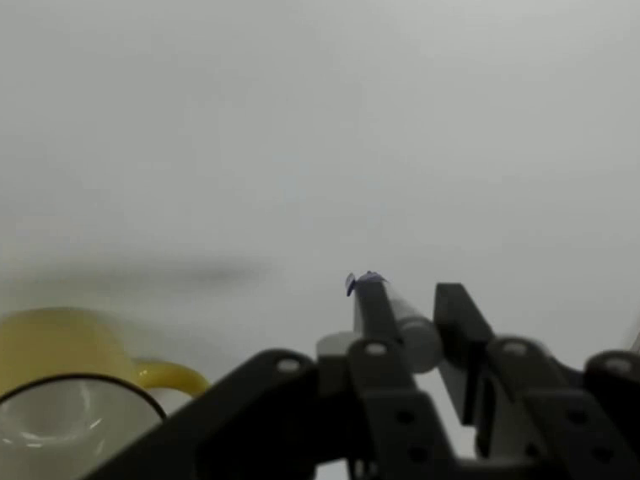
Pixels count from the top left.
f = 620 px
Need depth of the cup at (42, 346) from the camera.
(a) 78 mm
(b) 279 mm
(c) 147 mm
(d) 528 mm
b
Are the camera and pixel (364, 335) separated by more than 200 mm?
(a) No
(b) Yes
a
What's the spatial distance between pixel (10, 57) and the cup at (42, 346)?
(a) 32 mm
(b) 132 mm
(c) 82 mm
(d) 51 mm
b
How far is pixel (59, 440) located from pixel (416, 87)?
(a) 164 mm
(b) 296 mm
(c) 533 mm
b
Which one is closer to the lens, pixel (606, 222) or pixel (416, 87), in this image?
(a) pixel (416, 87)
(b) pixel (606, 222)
a
